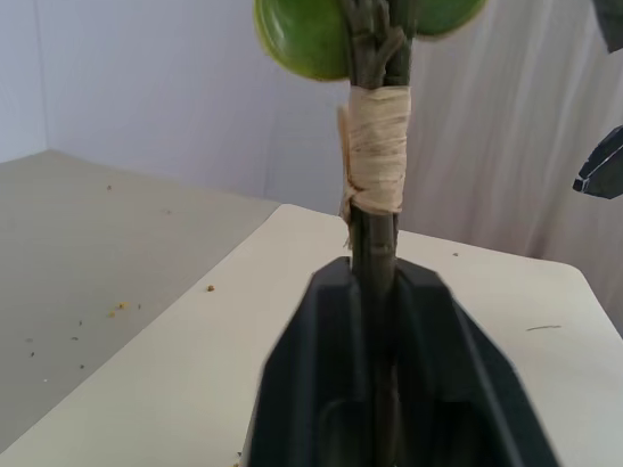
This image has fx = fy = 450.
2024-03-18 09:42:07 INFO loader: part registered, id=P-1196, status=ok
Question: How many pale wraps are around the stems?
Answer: Just one

Question: The point at (132, 342) or the point at (485, 146): which one is farther away from the camera?
Answer: The point at (485, 146)

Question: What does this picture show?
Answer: A dark gripper holds a bundle of dark stems bound with a pale wrap, with rounded green shapes at the top, above a pale surface dotted with small crumbs.

Question: From where this photo was taken, how far away is the pale raffia wrap at (375, 154)?
Answer: Approx. 84mm

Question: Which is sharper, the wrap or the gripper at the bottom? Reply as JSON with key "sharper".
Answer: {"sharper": "wrap"}

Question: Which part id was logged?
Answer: The logged part id is P-1196.

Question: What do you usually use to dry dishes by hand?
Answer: A tea towel

